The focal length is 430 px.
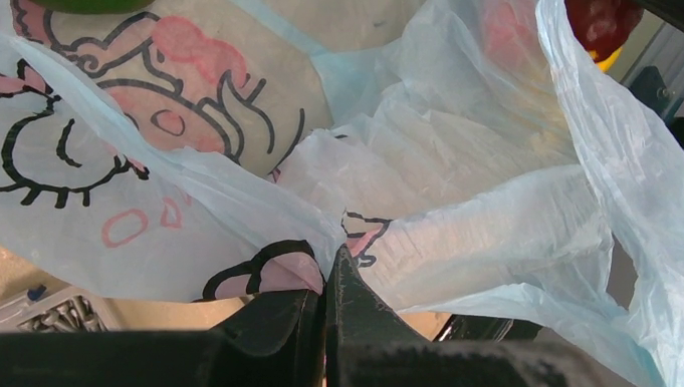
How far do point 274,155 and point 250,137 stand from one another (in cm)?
2.2

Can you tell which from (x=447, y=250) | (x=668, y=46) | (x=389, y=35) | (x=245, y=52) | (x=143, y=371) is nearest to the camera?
(x=143, y=371)

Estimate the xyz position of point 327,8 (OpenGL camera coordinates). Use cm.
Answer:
(-1.1, 14.1, -32.4)

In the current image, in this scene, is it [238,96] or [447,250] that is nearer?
[447,250]

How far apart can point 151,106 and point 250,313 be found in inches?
9.30

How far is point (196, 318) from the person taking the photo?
1.036ft

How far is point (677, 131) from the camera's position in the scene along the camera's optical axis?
0.422 meters

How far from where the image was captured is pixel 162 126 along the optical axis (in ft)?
0.942

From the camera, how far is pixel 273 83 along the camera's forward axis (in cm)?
31.4

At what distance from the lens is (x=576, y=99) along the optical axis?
19.1 centimetres

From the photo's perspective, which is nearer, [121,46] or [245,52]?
[121,46]

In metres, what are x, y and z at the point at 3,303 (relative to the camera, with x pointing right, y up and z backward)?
(-0.201, -0.065, -0.261)

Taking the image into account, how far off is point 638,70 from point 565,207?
1.365 feet

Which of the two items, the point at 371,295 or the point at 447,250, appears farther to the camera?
the point at 447,250

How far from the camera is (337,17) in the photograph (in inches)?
12.93

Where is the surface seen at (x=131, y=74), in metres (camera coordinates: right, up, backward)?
(-0.135, 0.076, -0.275)

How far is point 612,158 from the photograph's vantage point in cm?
18.8

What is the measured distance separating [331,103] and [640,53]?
1.357ft

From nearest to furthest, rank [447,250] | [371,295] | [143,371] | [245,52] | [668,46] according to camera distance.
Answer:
[143,371]
[371,295]
[447,250]
[245,52]
[668,46]

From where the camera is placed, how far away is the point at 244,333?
7.6 cm

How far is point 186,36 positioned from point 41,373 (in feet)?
0.950

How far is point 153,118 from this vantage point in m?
0.284

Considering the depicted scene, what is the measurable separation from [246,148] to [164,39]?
8.9 centimetres
